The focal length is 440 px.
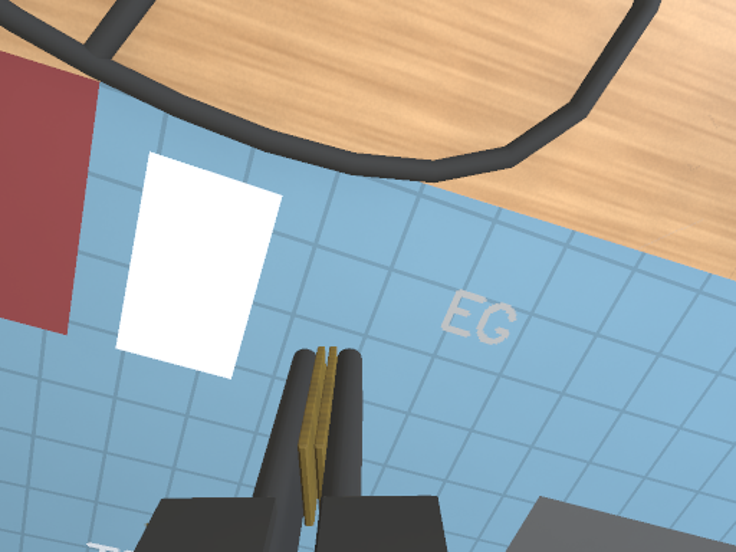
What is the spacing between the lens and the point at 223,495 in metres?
0.165

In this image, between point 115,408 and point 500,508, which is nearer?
point 115,408

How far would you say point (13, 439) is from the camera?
153 millimetres

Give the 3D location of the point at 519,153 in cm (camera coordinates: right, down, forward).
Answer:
(4.0, -3.2, 11.6)

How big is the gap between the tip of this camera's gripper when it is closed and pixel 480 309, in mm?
59

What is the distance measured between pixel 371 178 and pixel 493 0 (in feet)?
0.174

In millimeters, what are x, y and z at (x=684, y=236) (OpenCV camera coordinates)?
(95, -12, 132)

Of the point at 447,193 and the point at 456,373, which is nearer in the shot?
the point at 447,193

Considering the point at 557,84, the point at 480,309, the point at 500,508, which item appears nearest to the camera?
the point at 557,84

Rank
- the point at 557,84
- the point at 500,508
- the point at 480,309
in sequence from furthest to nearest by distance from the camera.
1. the point at 500,508
2. the point at 480,309
3. the point at 557,84

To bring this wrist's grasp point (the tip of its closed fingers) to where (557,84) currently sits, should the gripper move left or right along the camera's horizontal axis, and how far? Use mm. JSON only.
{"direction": "right", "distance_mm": 59}

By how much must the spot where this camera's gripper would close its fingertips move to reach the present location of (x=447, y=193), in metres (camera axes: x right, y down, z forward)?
(0.032, -0.049, 0.022)

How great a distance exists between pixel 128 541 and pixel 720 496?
23.1 cm

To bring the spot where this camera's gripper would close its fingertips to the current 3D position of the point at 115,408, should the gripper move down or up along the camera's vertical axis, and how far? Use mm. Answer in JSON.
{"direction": "down", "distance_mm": 20}

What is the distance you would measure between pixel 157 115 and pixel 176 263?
0.137ft

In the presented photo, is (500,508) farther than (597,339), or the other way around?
(500,508)

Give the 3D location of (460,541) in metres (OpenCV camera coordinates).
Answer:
(0.037, 0.106, 0.177)

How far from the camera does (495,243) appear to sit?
13.4 centimetres

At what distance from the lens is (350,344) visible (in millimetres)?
144

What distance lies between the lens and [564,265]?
0.137 metres

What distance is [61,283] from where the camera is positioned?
134mm

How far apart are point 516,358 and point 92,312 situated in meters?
0.137

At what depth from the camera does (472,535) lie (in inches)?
6.92

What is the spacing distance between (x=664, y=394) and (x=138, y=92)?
7.41 inches

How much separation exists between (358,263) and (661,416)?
0.123 m

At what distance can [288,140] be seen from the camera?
0.114m

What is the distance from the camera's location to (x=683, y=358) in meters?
0.150
